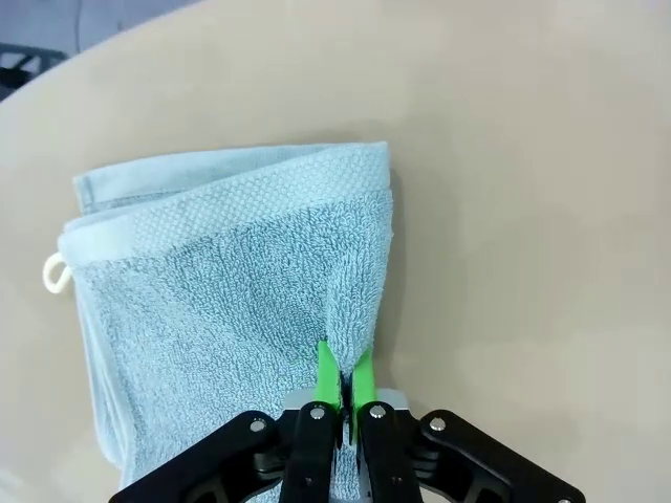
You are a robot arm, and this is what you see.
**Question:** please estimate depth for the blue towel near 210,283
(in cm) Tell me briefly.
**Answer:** From the viewpoint of this photo, the blue towel near 210,283 is 14.5 centimeters away.

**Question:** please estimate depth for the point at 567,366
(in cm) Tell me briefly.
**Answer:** From the viewpoint of this photo, the point at 567,366 is 15.1 centimeters away.

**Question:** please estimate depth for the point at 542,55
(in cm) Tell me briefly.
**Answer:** From the viewpoint of this photo, the point at 542,55 is 13.4 centimeters away.

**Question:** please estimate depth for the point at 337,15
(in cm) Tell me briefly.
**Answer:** From the viewpoint of this photo, the point at 337,15 is 14.7 centimeters away.

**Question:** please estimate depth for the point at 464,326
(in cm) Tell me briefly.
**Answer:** From the viewpoint of this photo, the point at 464,326 is 15.7 centimeters away.

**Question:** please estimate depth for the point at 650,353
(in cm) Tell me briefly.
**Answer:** From the viewpoint of this photo, the point at 650,353 is 14.1 centimeters away.

